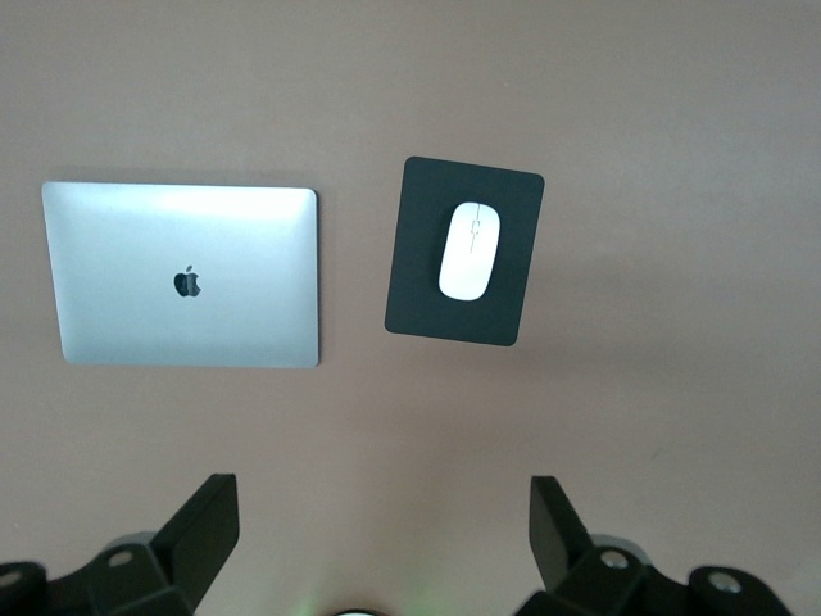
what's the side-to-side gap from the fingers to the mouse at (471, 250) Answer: 7.5 centimetres right, approximately.
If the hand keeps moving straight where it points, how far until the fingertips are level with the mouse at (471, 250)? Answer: Looks like 41.6 centimetres.
